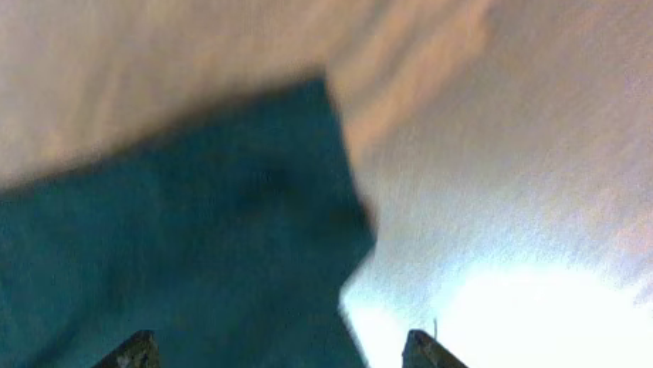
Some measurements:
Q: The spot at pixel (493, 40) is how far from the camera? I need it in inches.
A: about 7.9 inches
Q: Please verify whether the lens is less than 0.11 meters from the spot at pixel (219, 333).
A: no
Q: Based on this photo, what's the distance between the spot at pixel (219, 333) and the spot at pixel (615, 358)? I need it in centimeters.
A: about 19.9 centimeters
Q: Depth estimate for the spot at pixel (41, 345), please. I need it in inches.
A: about 11.5 inches
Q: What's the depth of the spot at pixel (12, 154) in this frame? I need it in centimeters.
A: about 26.1 centimeters
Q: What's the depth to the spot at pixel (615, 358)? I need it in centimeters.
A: about 22.2 centimeters
